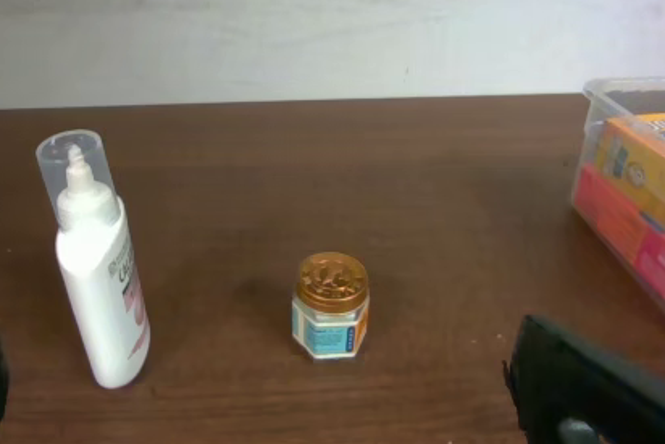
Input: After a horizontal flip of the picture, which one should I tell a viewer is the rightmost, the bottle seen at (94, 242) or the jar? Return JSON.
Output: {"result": "the bottle"}
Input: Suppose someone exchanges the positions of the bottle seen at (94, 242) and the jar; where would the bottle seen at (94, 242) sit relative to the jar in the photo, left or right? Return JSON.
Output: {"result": "right"}
